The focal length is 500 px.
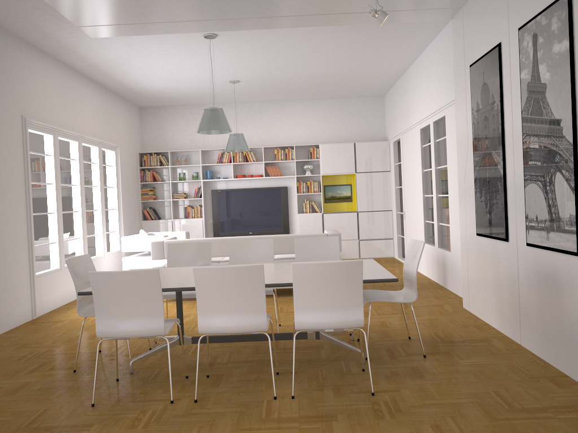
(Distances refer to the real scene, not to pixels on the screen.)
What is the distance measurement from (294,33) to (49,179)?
3875 millimetres

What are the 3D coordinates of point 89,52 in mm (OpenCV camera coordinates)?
(-2756, -2274, 6903)

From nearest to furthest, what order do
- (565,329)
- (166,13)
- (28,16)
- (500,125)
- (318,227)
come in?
(565,329) → (500,125) → (166,13) → (28,16) → (318,227)

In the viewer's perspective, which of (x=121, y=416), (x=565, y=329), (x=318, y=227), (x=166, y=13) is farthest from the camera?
(x=318, y=227)

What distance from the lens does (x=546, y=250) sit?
12.5ft

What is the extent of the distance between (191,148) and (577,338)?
29.3ft

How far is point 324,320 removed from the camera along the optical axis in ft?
11.2

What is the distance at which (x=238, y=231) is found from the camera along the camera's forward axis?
10924 millimetres

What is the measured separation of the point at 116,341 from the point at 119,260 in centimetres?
580

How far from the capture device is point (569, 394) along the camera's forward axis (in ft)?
10.8

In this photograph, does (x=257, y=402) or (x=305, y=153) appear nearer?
(x=257, y=402)

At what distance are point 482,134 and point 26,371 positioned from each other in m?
4.67

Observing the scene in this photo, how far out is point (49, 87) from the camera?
687cm

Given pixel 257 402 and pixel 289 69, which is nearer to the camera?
pixel 257 402

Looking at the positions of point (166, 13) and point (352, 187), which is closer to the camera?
point (166, 13)

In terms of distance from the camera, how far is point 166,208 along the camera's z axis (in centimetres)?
1101

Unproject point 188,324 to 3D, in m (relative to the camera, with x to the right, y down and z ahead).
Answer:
(-1.12, 1.20, 5.62)

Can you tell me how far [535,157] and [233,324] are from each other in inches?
103

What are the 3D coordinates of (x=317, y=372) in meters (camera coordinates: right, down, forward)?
(0.22, 1.21, 3.91)

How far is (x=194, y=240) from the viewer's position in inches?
272

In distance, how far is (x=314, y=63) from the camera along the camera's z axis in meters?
8.02

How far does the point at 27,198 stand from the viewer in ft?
20.3

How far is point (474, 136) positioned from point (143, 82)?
19.4 ft
